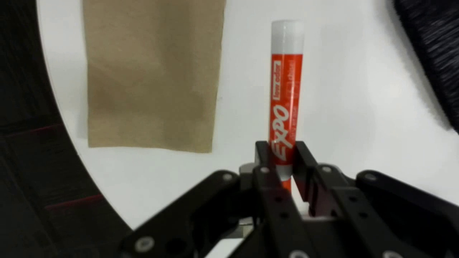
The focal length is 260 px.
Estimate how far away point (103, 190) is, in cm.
25.4
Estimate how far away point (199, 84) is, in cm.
22.3
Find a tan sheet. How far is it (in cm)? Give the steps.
Pixel: (154, 79)
Edge pixels: (87, 76), (218, 76)
Span in the image = 218 - 87 = 131 px
Actual span ≈ 10.8 cm
Depth = focal length · actual span / span in the image = 260 · 10.8 / 131 = 21.4 cm
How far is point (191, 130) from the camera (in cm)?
23.6
